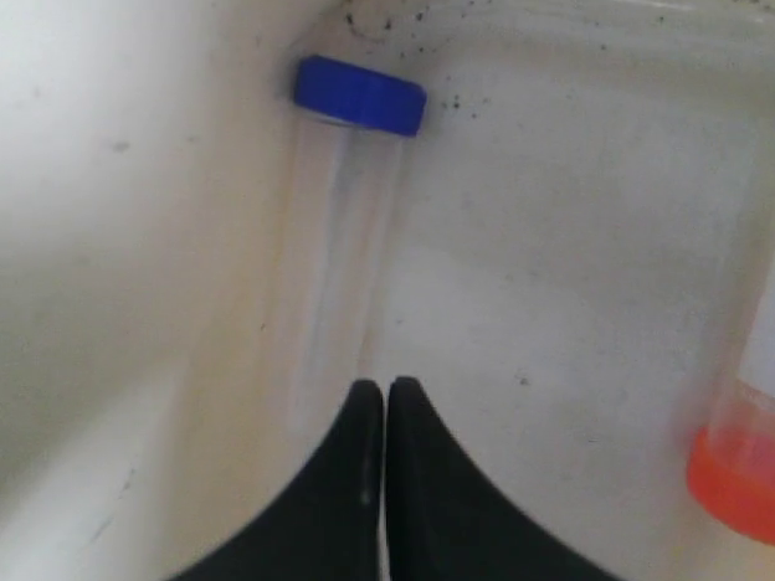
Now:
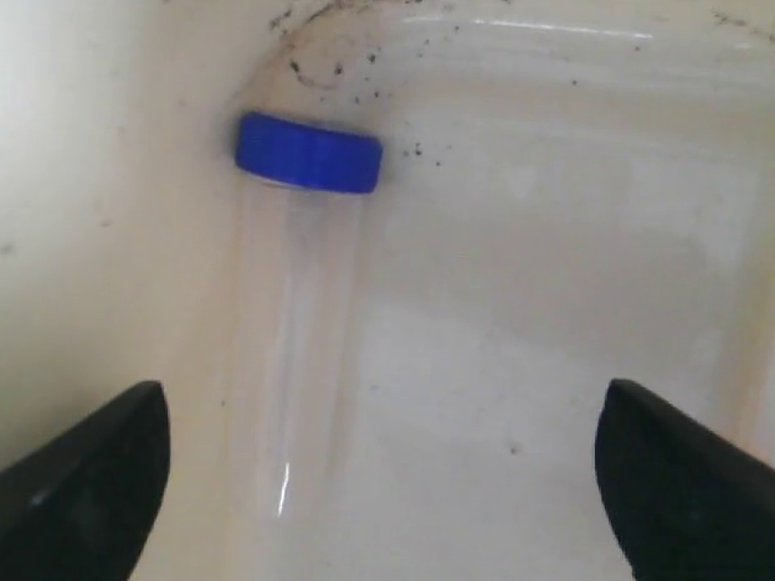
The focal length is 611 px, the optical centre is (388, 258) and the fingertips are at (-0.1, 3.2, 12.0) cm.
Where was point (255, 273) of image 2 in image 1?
[302, 204]
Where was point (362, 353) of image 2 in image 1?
[392, 288]
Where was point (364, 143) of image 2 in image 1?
[410, 89]
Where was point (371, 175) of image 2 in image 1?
[415, 120]
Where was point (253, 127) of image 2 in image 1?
[314, 67]
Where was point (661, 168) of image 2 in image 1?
[675, 129]
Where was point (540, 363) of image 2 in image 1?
[551, 305]
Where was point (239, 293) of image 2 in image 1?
[287, 220]
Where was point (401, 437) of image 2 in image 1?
[421, 366]
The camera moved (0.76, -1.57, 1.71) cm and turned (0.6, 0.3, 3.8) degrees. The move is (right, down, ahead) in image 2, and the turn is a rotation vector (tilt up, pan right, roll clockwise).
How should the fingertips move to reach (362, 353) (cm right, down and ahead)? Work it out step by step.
Match in image 1: (392, 288)
Lens distortion: small
Corrected for the turn = (392, 288) rotated by (-0.6, -0.3, -3.8) degrees = (391, 294)
Shift in y = 294 - 353 = -59 px
Pixels from centre = 294 - 258 = 36 px
Depth = (focal length · move down - pixels from centre · move ahead) / shift = (611 · (-1.57) - 36 · 1.71) / (-59) = (-959.27 - 61.56) / (-59) = -1020.83 / (-59) = 17.3 cm
Right of the camera = (x - centre x) · depth / focal length = (362 - 388) · 17.3 / 611 = -0.7 cm
Down from the camera = (y - centre y) · depth / focal length = (353 - 258) · 17.3 / 611 = 2.7 cm
Offset = (right, down, depth) - fingertips = (-0.7, 2.7, 17.3) - (-0.1, 3.2, 12.0) = (-0.6, -0.5, 5.3) cm
Between the fingers? no
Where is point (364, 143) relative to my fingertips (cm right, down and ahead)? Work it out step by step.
Match in image 1: (410, 89)
Lens distortion: small
Corrected for the turn = (410, 89) rotated by (-0.6, -0.3, -3.8) degrees = (396, 95)
Shift in y = 95 - 143 = -48 px
Pixels from centre = 95 - 258 = -163 px
Depth = (focal length · move down - pixels from centre · move ahead) / shift = (611 · (-1.57) - (-163) · 1.71) / (-48) = (-959.27 - (-278.73)) / (-48) = -680.54 / (-48) = 14.2 cm
Right of the camera = (x - centre x) · depth / focal length = (364 - 388) · 14.2 / 611 = -0.6 cm
Down from the camera = (y - centre y) · depth / focal length = (143 - 258) · 14.2 / 611 = -2.7 cm
Offset = (right, down, depth) - fingertips = (-0.6, -2.7, 14.2) - (-0.1, 3.2, 12.0) = (-0.5, -5.9, 2.2) cm
Between the fingers? no
